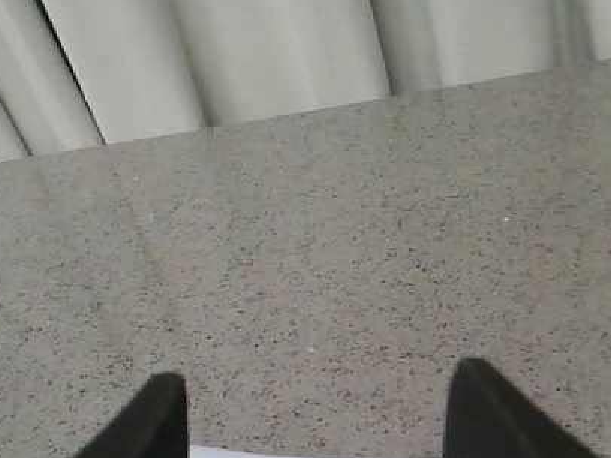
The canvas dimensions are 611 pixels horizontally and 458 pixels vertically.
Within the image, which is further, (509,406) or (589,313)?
(589,313)

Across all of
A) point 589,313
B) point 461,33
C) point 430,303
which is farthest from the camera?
point 461,33

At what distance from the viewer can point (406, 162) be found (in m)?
0.523

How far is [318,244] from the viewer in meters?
0.466

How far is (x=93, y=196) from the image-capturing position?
58.7 centimetres

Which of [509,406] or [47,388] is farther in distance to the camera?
[47,388]

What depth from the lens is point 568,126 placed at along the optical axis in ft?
1.686

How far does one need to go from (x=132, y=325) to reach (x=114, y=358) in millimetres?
27

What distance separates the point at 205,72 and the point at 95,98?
3.84 inches

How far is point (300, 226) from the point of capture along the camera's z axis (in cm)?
48.6

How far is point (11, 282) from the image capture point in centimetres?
51.1

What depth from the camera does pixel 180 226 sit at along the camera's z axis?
0.520m

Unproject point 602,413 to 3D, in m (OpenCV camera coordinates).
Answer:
(0.129, 0.080, 0.318)

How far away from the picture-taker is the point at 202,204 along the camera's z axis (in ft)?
1.766

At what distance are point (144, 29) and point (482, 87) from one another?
0.279 metres

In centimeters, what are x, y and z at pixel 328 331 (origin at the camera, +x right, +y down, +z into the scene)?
(1.3, 5.6, 39.9)

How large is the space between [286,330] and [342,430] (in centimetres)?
8.0

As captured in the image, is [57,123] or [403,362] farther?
[57,123]

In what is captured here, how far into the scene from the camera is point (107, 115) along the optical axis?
25.44 inches

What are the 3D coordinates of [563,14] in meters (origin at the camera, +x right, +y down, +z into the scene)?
(0.207, -0.172, 0.584)

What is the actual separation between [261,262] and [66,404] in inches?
5.50

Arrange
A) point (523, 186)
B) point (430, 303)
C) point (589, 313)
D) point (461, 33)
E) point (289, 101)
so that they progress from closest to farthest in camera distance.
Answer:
point (589, 313) < point (430, 303) < point (523, 186) < point (461, 33) < point (289, 101)

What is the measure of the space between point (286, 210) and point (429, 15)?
0.211 m
